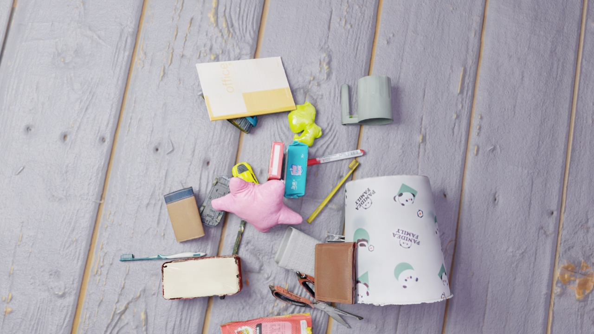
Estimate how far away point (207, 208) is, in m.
0.960
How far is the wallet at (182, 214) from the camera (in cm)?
95.4
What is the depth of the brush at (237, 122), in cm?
99.0
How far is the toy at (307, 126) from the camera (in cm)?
101.6
